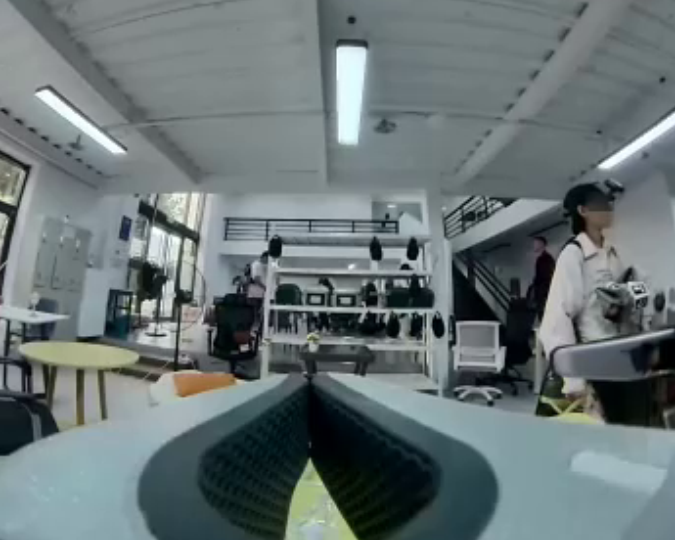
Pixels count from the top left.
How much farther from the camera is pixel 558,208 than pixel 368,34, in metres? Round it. 2.7
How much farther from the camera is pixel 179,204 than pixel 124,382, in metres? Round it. 1.6
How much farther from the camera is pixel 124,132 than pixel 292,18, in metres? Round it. 1.1
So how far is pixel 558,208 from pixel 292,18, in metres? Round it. 5.1
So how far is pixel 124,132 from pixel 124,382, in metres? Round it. 2.9
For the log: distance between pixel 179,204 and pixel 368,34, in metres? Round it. 4.0
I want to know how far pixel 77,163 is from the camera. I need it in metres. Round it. 3.1
